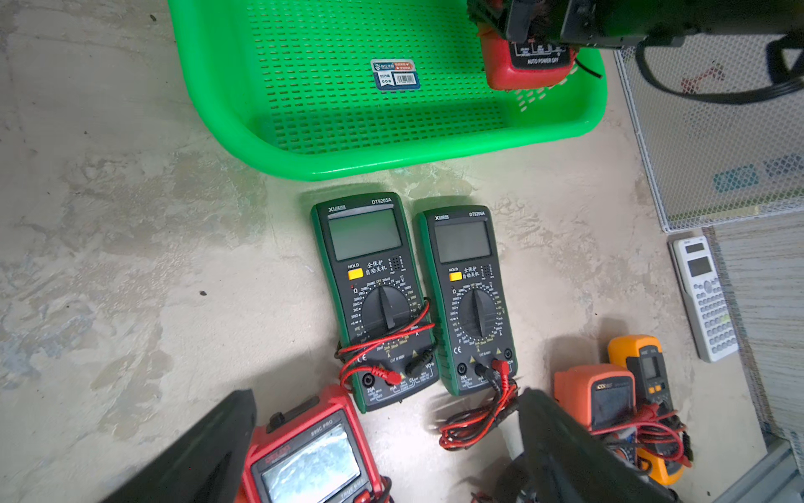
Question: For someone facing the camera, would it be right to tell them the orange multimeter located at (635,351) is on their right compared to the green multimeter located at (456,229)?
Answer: no

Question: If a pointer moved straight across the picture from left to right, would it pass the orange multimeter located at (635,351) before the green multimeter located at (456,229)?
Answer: no

